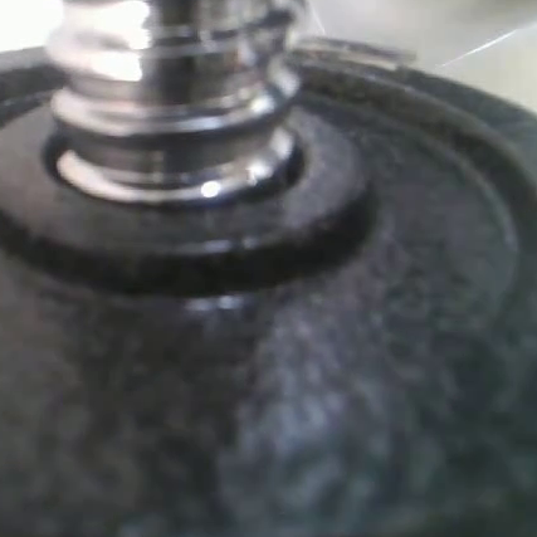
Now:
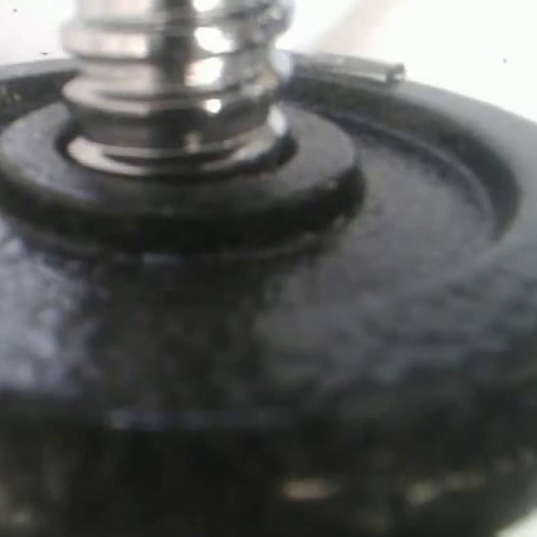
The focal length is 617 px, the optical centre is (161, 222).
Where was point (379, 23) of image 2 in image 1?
out of view
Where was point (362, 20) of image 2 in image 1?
out of view
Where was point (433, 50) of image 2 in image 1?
out of view
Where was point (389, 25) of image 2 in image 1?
out of view
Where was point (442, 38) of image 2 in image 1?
out of view
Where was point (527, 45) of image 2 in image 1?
out of view
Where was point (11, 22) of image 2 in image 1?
out of view
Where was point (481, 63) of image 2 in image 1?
out of view
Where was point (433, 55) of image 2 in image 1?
out of view
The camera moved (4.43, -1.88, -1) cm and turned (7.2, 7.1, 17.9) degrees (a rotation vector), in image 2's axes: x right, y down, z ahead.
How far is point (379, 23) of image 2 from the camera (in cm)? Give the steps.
In image 1: out of view, so can't triangulate
Depth ≈ 23.2 cm
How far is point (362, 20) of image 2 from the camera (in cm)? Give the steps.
In image 1: out of view, so can't triangulate
Depth ≈ 23.1 cm
